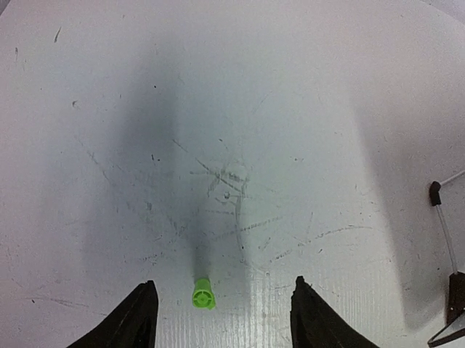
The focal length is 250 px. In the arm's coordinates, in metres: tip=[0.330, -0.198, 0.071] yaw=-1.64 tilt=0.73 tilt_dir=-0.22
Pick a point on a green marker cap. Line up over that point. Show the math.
Green marker cap: pixel (203, 293)
Where the gripper would land: (213, 271)
Gap right in the image: about -0.007 m
Gap up in the image: about -0.009 m
Image right, in the arm's axes = (cos(yaw), sin(yaw)) = (cos(-1.64), sin(-1.64)) = (-0.069, -0.998)
Image up, in the arm's axes = (-sin(yaw), cos(yaw)) = (0.998, -0.069)
Move = gap right * image right + gap up * image up = -0.007 * (-0.069, -0.998) + (-0.009) * (0.998, -0.069) = (-0.008, 0.008) m
Target = tip + move = (0.330, -0.198) + (-0.008, 0.008) = (0.322, -0.190) m
Distance to move = sqrt((-0.008)^2 + 0.008^2) = 0.011 m
Lined up to begin with (within 0.02 m)? 0.011 < 0.02, so yes
